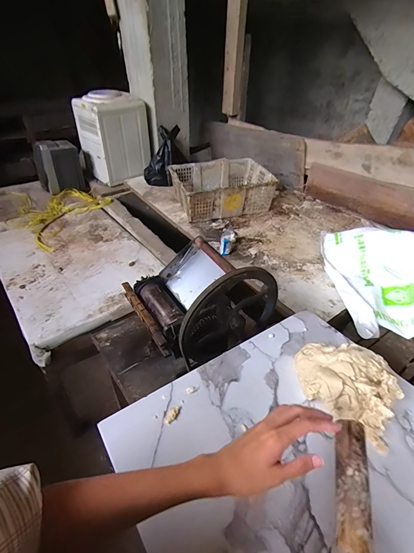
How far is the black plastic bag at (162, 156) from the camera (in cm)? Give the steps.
Edges: (164, 126), (154, 186)
True span: about 34.7 cm
Span in pixels = sqrt((164 - 154)^2 + (186 - 126)^2) = 61 px
Focal length: about 310 px
Depth = focal length * true span / span in pixels = 310 * 34.7 / 61 = 176.3 cm
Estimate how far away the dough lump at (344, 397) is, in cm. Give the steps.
Edges: (301, 348), (394, 416)
True span: about 19.6 cm
Span in pixels = sqrt((394 - 301)^2 + (416 - 348)^2) = 115 px
Depth = focal length * true span / span in pixels = 310 * 19.6 / 115 = 52.8 cm
